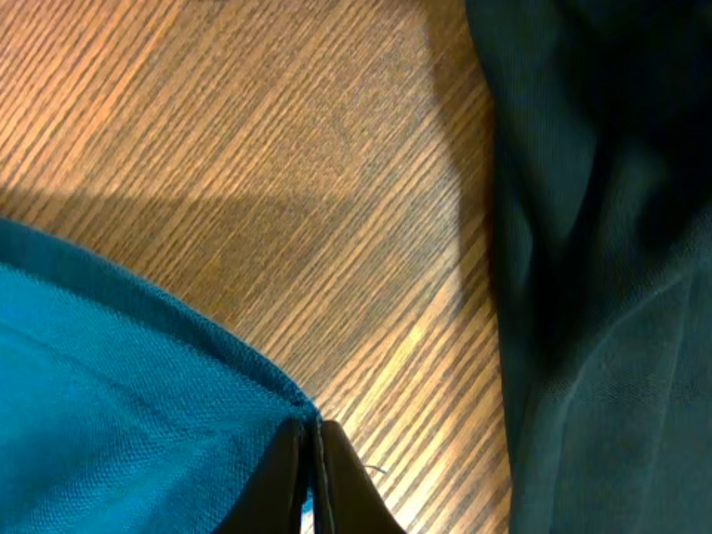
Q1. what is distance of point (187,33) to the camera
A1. 15.1 centimetres

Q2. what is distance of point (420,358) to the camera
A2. 16.3 centimetres

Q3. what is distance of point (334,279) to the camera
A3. 15.9 centimetres

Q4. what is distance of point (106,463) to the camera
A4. 14.5 centimetres

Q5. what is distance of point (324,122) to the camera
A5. 15.7 centimetres

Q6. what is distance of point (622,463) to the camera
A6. 15.3 centimetres

